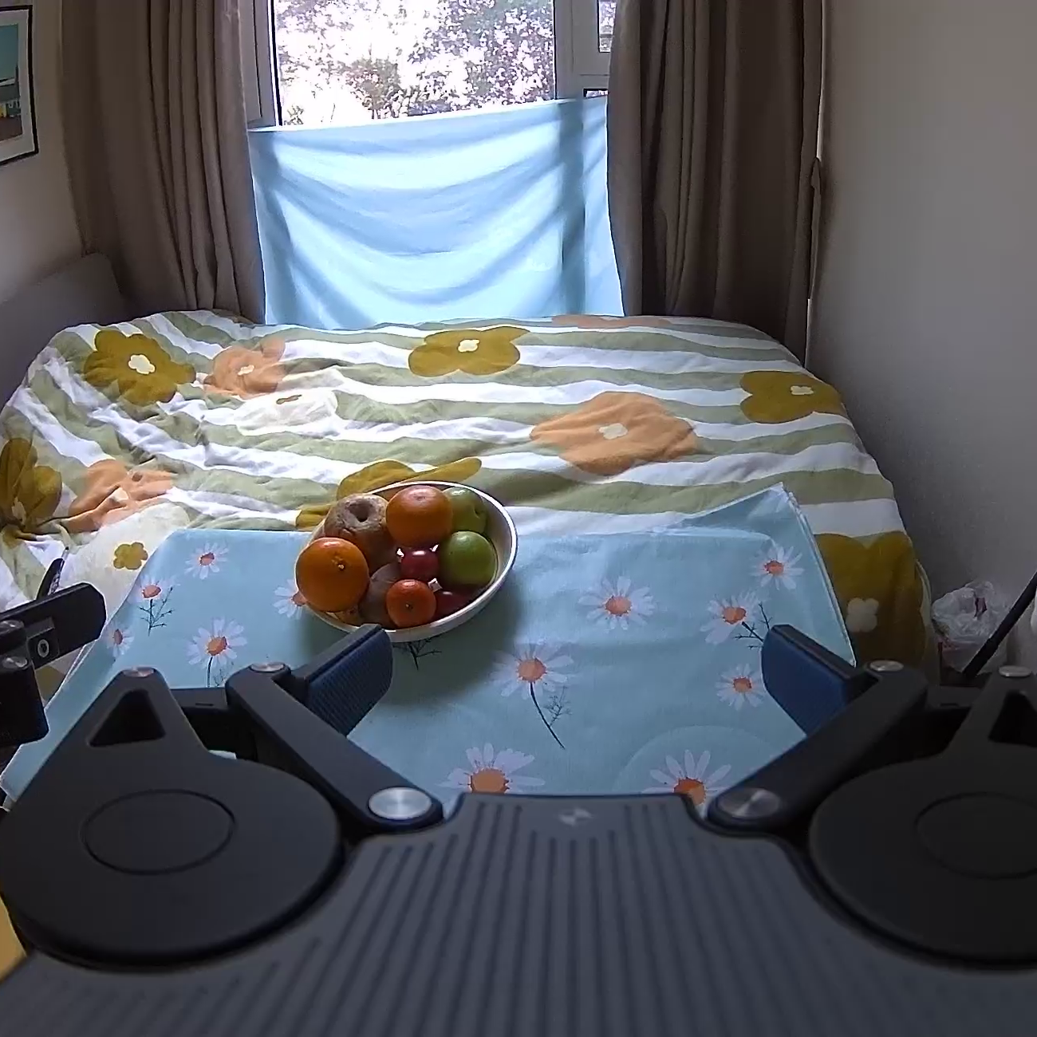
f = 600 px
<question>Is the green apple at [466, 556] narrow enough relative to a 0.03 metres gripper opening?
[A] Yes [B] No</question>
<answer>[B] No</answer>
<question>Using the wrist camera's axes, express the position of the green apple at [466, 556] relative to the bowl at [501, 530] as left/right, up/down and forward/back distances.
[A] 0.022 metres left, 0.017 metres down, 0.059 metres back [B] 0.022 metres right, 0.017 metres down, 0.059 metres back</question>
<answer>[A] 0.022 metres left, 0.017 metres down, 0.059 metres back</answer>
<question>Relative to the light-blue daisy-print cloth at [612, 668], how far left/right, up/down and forward/back is the bowl at [501, 530], using the camera's directions?
[A] 0.095 metres right, 0.100 metres down, 0.092 metres forward [B] 0.095 metres left, 0.100 metres down, 0.092 metres forward [C] 0.095 metres right, 0.100 metres up, 0.092 metres forward [D] 0.095 metres left, 0.100 metres up, 0.092 metres forward</question>
<answer>[D] 0.095 metres left, 0.100 metres up, 0.092 metres forward</answer>
